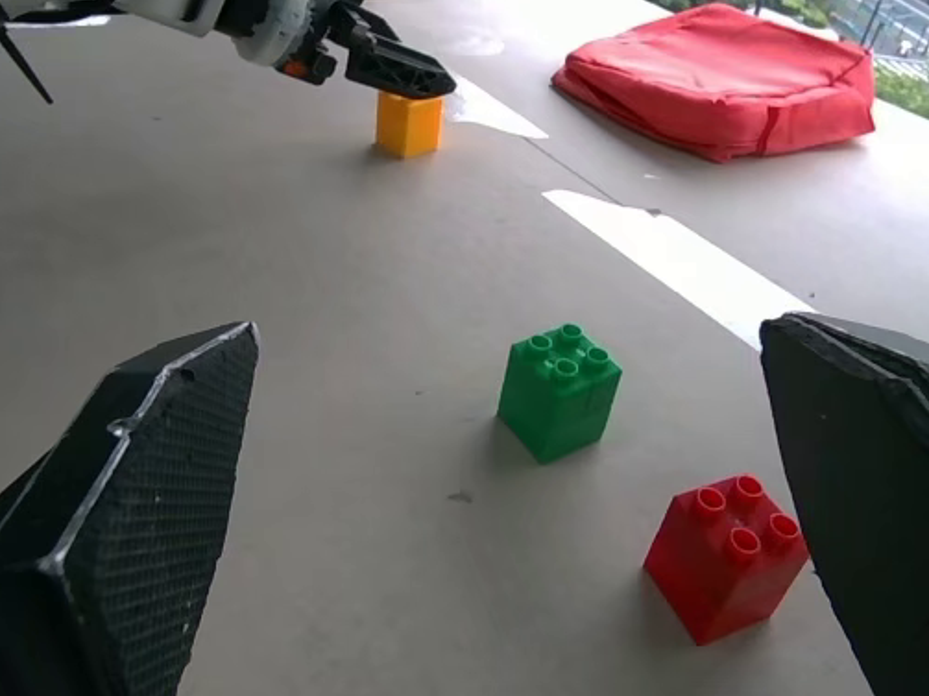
What is the distance between the camera and the green cube at (560, 392)?
A: 26 cm B: 18 cm
Answer: A
What width must the gripper clear to close on the green cube at (560, 392)?
A: 5 cm B: 8 cm
Answer: A
